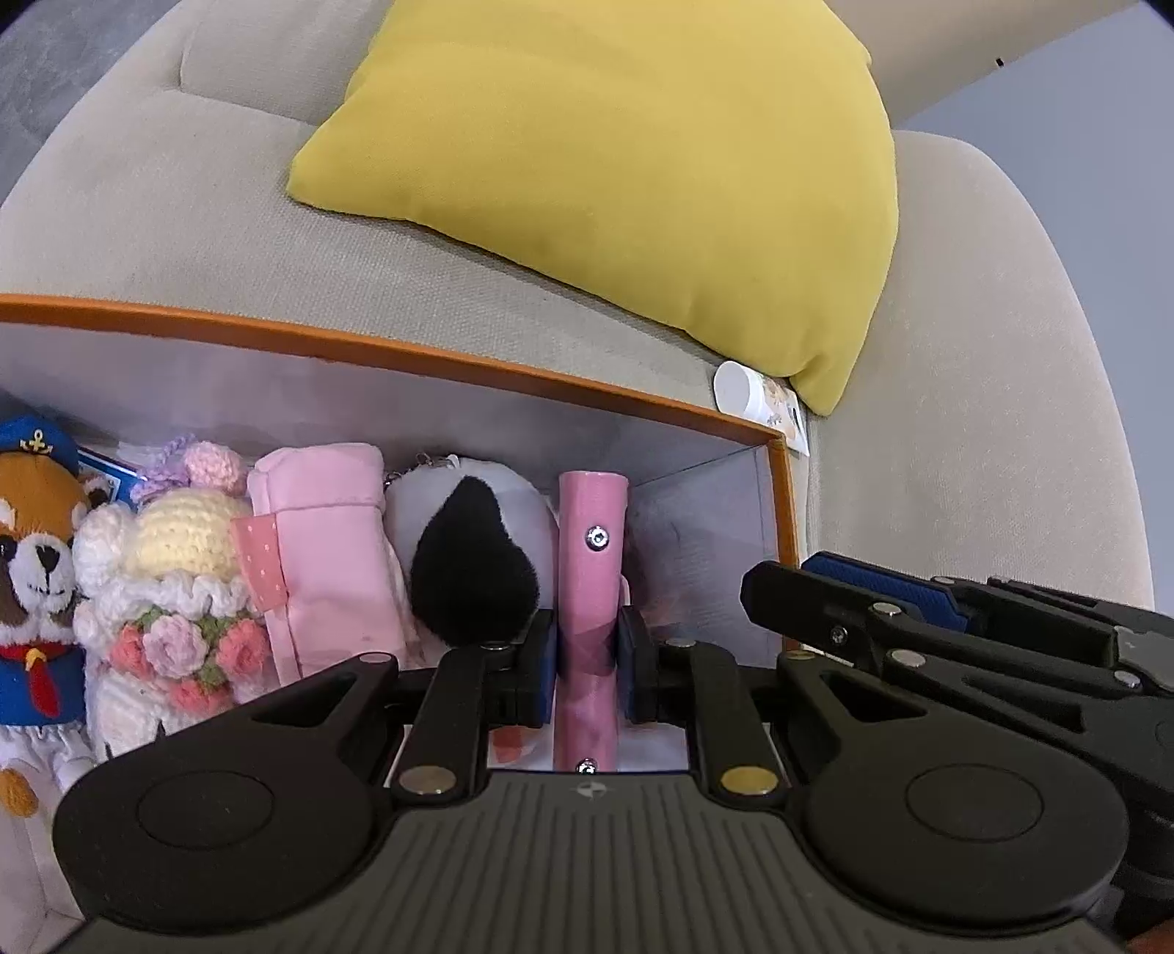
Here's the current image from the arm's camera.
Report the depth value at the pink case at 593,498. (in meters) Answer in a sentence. From where the picture was taken, the pink case at 593,498 is about 0.13 meters away.
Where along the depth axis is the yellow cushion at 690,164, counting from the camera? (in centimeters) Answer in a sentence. The distance from the camera to the yellow cushion at 690,164 is 25 centimeters.
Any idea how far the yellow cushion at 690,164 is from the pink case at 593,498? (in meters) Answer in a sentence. The estimated distance from the pink case at 593,498 to the yellow cushion at 690,164 is 0.22 meters.
